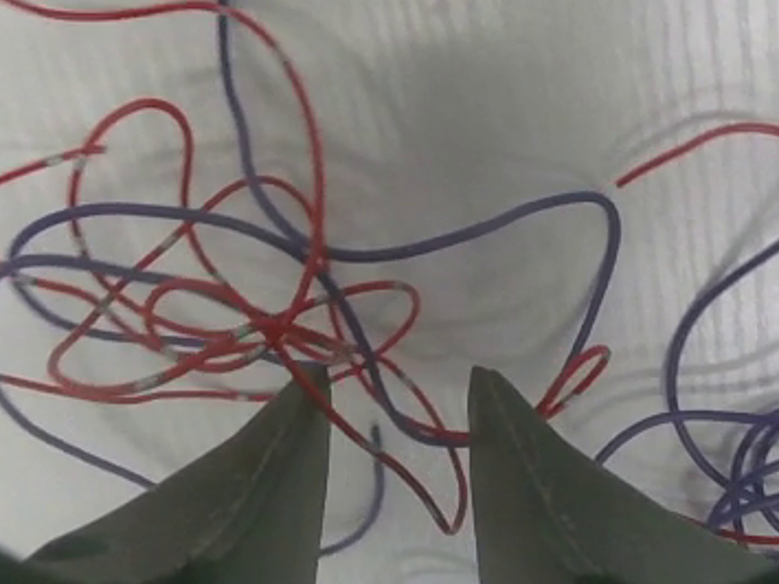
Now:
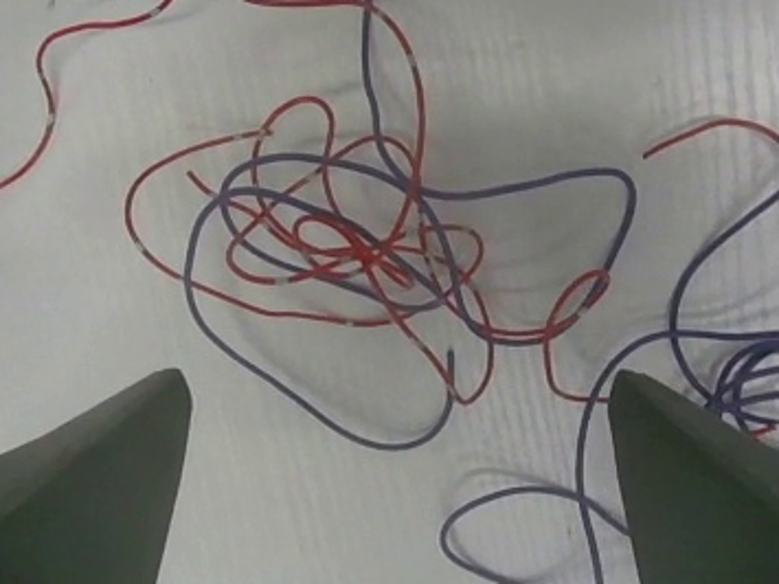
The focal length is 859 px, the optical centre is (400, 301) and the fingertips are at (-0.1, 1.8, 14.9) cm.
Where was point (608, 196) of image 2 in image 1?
[584, 229]
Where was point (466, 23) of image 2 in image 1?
out of view
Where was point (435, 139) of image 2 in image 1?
[337, 172]
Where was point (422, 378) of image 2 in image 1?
[352, 463]
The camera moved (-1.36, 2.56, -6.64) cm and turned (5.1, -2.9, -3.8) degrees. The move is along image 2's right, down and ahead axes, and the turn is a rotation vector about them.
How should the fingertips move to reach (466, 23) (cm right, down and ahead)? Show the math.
Same point in image 1: out of view, so can't triangulate
Depth by eye ~ 21.6 cm
Right of the camera = (x - centre x) * depth / focal length = (466 - 400) * 21.6 / 859 = 1.7 cm
Down from the camera = (y - centre y) * depth / focal length = (23 - 301) * 21.6 / 859 = -7.0 cm
Offset = (right, down, depth) - fingertips = (1.7, -7.0, 21.6) - (-0.1, 1.8, 14.9) = (1.8, -8.8, 6.7) cm
Would closing now pinch that exact spot? no
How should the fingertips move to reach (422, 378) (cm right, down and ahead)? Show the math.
Same point in image 1: (352, 463)
Lens distortion: small
With the camera's turn undone = (352, 463) rotated by (-5.1, 2.9, 3.8) degrees = (382, 541)
Shift in y = 541 - 378 = 163 px
Pixels from centre = 541 - 301 = 240 px
Depth = (focal length * move down - pixels from centre * move ahead) / shift = (859 * 2.56 - 240 * (-6.64)) / 163 = (2199.04 - (-1593.6)) / 163 = 3792.64 / 163 = 23.3 cm
Right of the camera = (x - centre x) * depth / focal length = (422 - 400) * 23.3 / 859 = 0.6 cm
Down from the camera = (y - centre y) * depth / focal length = (378 - 301) * 23.3 / 859 = 2.1 cm
Offset = (right, down, depth) - fingertips = (0.6, 2.1, 23.3) - (-0.1, 1.8, 14.9) = (0.7, 0.3, 8.4) cm
Would closing now pinch that exact spot? no
